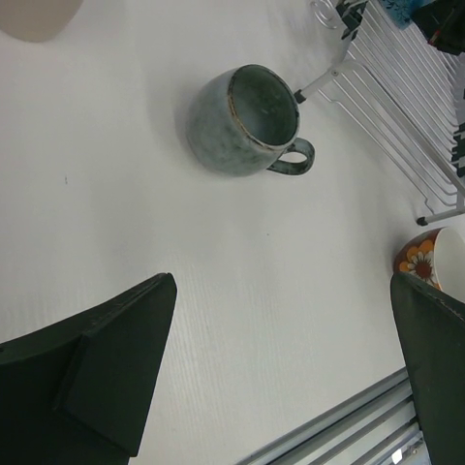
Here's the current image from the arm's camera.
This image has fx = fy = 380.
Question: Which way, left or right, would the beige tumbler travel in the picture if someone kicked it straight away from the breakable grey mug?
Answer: Left

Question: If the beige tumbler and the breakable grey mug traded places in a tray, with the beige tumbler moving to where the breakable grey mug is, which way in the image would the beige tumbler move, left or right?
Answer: Right

